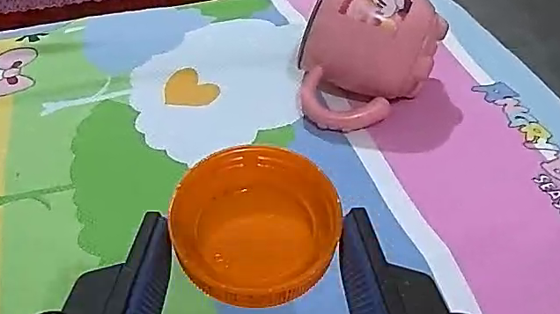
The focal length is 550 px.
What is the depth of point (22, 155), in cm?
28.3
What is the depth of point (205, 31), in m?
0.373
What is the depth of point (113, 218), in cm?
25.2
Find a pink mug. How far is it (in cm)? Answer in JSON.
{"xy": [372, 36], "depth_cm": 29.2}
